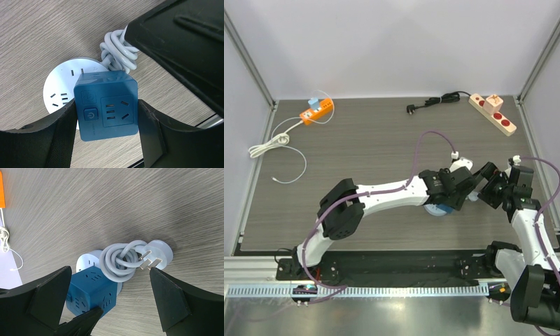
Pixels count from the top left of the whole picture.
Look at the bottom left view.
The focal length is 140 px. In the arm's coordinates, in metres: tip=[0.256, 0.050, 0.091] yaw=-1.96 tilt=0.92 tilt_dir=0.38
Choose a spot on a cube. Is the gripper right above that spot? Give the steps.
Cube: pixel (91, 290)
Spot straight below the gripper: (133, 259)
Offset right in the picture ≈ -0.032 m
Offset up in the picture ≈ -0.039 m
Picture right, in the arm's axes = (cos(yaw), sin(yaw)) = (cos(-1.96), sin(-1.96)) = (-0.379, -0.925)
Picture up, in the arm's axes = (-sin(yaw), cos(yaw)) = (0.925, -0.379)
Move = offset right · picture right + offset up · picture up = -0.032 · (-0.379, -0.925) + (-0.039) · (0.925, -0.379) = (-0.024, 0.044) m
New position = tip + move = (0.256, 0.050) + (-0.024, 0.044) = (0.232, 0.094) m
Distance to move = √((-0.024)² + 0.044²) = 0.050 m
Lined up (within 0.02 m)? 0.050 ≥ 0.02, so no
